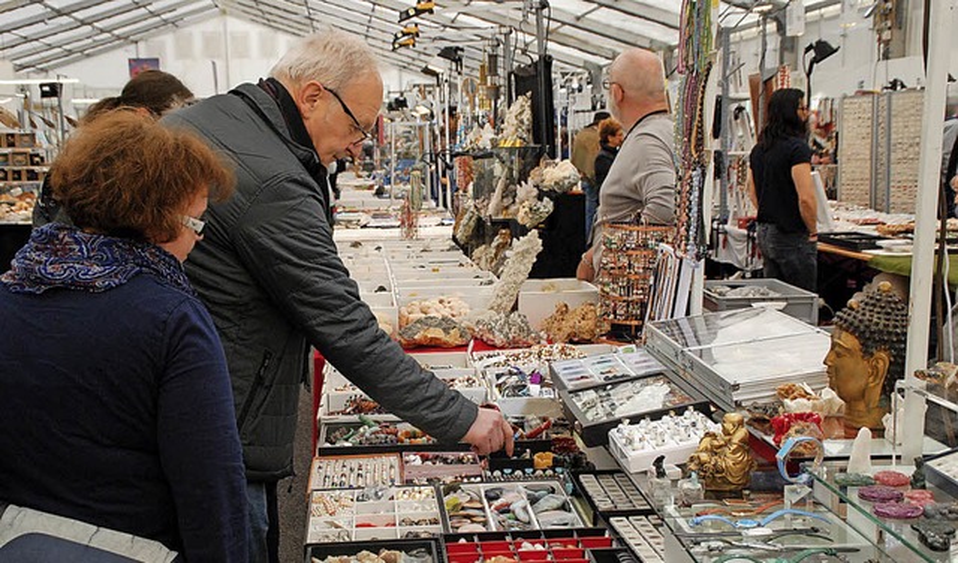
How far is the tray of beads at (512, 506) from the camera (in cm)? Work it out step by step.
Endpoints: (443, 509), (575, 507)
True size ≈ 34.6 cm
Size in the image = √((575 − 443)² + (509 − 507)²) = 132 px
Focal length ≈ 1000 px
Depth = focal length × true size / size in the image = 1000 × 34.6 / 132 = 262.1 cm
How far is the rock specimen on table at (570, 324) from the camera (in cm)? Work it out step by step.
Endpoints: (540, 327), (599, 326)
True size ≈ 23.8 cm
Size in the image = √((599 − 540)² + (327 − 326)²) = 59 px
Depth = focal length × true size / size in the image = 1000 × 23.8 / 59 = 403.4 cm
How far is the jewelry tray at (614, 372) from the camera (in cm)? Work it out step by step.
Endpoints: (551, 379), (658, 361)
True size ≈ 30.9 cm
Size in the image = √((658 − 551)² + (379 − 361)²) = 109 px
Depth = focal length × true size / size in the image = 1000 × 30.9 / 109 = 283.5 cm
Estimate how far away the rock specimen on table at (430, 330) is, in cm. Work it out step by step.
Endpoints: (398, 332), (471, 332)
True size ≈ 30.6 cm
Size in the image = 471 − 398 = 73 px
Depth = focal length × true size / size in the image = 1000 × 30.6 / 73 = 419.2 cm
